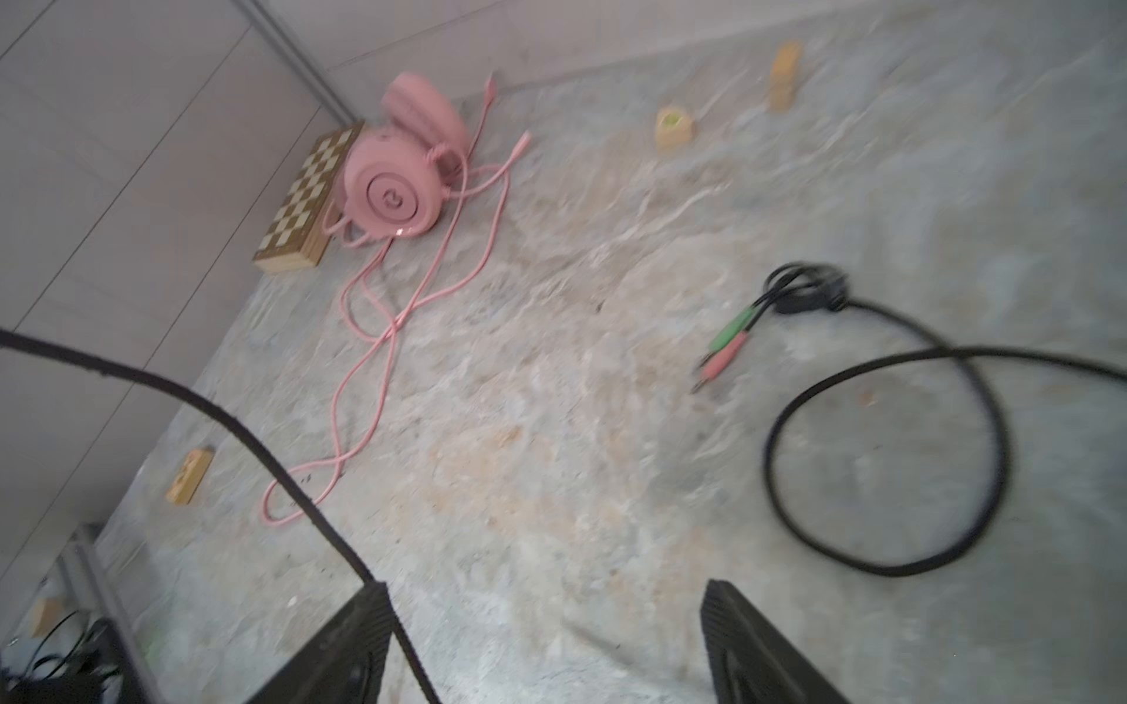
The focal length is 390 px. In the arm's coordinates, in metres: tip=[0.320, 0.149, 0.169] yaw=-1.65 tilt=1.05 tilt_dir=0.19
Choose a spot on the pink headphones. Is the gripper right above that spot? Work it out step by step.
Pink headphones: pixel (397, 196)
Going straight down, the gripper lands at: (658, 614)
Offset right in the picture ≈ -0.210 m
Offset up in the picture ≈ 0.367 m
Picture right, in the arm's axes = (cos(yaw), sin(yaw)) = (cos(-1.65), sin(-1.65)) = (-0.079, -0.997)
Picture up, in the arm's axes = (-sin(yaw), cos(yaw)) = (0.997, -0.079)
Move = offset right * picture right + offset up * picture up = -0.210 * (-0.079, -0.997) + 0.367 * (0.997, -0.079) = (0.382, 0.180) m
Goal = tip + move = (0.320, 0.149) + (0.382, 0.180) = (0.702, 0.329) m
Distance to move = sqrt(0.382^2 + 0.180^2) = 0.422 m
Lined up (within 0.02 m)? 0.422 >= 0.02, so no
